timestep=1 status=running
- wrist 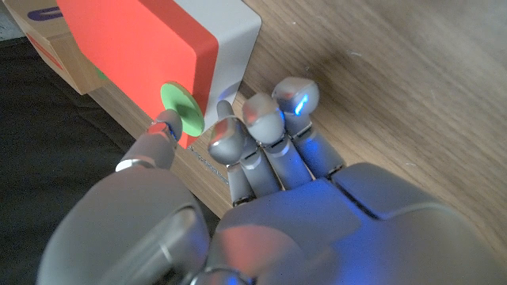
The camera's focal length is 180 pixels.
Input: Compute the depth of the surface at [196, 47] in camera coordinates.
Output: about 10.7 cm
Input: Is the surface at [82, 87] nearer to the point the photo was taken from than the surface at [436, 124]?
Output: no
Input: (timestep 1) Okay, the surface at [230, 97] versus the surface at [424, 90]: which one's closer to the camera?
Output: the surface at [424, 90]
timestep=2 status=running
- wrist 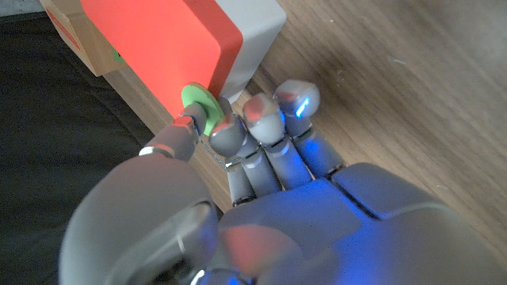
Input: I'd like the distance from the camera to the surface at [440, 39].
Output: about 9.3 cm
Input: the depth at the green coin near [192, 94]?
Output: about 12.7 cm
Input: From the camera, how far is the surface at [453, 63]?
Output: about 9.5 cm
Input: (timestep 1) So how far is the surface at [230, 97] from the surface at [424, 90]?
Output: about 16.2 cm
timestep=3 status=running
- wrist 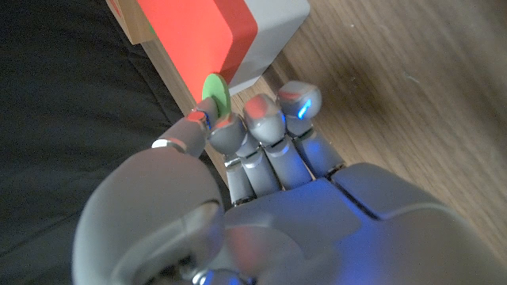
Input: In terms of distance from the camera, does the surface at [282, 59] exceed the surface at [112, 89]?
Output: no
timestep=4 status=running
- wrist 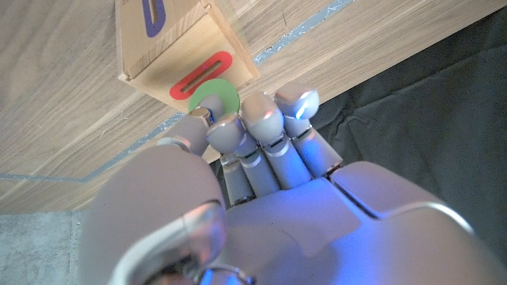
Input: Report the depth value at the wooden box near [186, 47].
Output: about 12.7 cm
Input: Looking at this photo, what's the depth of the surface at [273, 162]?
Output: about 9.7 cm
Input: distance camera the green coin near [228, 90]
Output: about 12.7 cm
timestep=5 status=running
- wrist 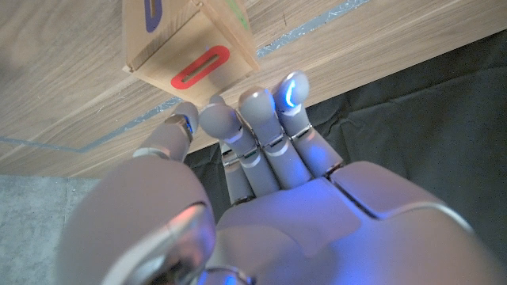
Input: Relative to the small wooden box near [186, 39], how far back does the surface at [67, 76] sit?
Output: about 10.4 cm
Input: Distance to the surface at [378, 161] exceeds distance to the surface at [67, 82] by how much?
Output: about 19.4 cm
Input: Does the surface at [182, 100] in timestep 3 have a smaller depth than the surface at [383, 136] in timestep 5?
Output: no
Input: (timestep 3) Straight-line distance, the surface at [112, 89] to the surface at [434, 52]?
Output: about 77.7 cm
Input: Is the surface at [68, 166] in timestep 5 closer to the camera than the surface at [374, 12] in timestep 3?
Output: no
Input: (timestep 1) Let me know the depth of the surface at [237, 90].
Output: about 20.1 cm
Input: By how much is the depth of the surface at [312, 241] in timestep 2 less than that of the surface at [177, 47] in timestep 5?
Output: 7.7 cm
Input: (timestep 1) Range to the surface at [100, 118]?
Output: about 61.0 cm
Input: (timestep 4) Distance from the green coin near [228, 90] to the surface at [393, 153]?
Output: about 46.2 cm
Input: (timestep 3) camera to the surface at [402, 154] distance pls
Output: about 13.2 cm
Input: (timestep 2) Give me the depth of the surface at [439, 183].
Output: about 13.0 cm
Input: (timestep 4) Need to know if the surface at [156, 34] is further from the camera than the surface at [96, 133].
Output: no
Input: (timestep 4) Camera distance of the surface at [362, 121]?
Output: about 45.4 cm
